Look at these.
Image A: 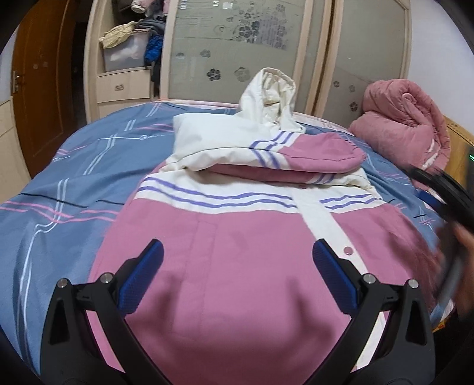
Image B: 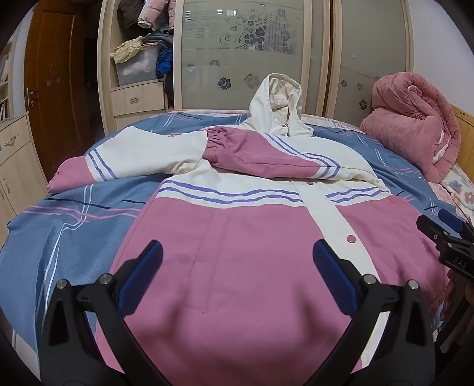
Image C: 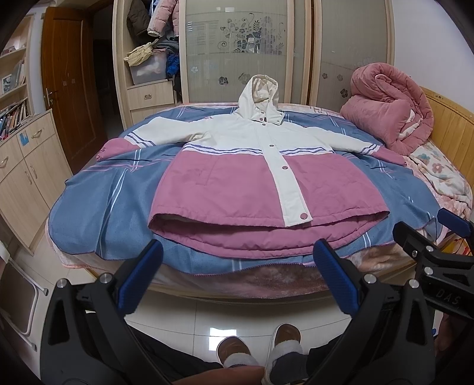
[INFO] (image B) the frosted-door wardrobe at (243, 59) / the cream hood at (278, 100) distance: 19.7 inches
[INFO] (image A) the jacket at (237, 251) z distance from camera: 7.3 inches
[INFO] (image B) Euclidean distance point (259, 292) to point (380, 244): 7.9 inches
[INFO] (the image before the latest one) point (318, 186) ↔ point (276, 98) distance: 17.4 inches
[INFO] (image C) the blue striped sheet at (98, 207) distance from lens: 13.9 inches
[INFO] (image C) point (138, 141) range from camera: 23.9 inches
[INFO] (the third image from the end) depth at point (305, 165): 11.9 inches
